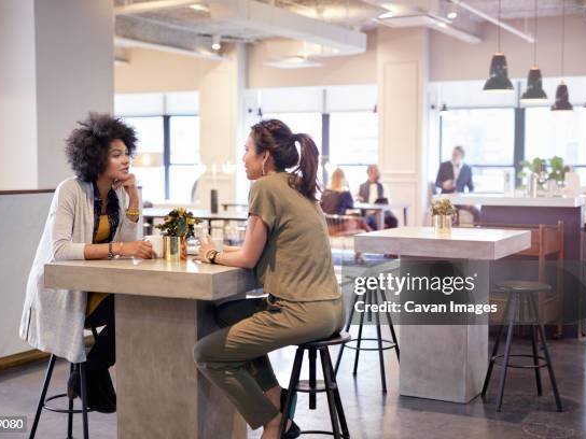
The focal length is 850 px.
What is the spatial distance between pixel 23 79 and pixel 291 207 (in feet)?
11.4

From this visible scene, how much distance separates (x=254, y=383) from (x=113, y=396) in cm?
90

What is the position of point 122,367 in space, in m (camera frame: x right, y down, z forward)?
(-0.69, 0.60, 3.41)

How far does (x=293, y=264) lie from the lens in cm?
317

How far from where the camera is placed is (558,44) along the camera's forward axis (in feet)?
40.0

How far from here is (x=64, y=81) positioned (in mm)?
6116

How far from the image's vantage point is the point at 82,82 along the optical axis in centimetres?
627

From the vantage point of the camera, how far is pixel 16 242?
5205 mm

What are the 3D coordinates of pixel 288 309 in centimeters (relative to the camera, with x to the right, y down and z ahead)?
(-2, 33, 313)

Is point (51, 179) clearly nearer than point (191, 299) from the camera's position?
No

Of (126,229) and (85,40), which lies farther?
(85,40)

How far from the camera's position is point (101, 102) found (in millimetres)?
6455

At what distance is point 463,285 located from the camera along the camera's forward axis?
459 centimetres

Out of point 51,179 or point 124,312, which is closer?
point 124,312

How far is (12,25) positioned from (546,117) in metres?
10.0

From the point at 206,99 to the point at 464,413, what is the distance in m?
10.2

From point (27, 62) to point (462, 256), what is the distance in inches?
135

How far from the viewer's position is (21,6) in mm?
5898

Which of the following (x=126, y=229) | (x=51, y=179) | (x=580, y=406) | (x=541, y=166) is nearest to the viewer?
(x=126, y=229)

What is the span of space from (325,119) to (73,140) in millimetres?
11755

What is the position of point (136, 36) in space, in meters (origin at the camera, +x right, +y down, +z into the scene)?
(-2.08, -2.44, 11.24)

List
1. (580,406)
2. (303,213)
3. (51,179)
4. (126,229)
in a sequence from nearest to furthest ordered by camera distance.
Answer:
1. (303,213)
2. (126,229)
3. (580,406)
4. (51,179)

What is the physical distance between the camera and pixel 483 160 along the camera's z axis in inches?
568
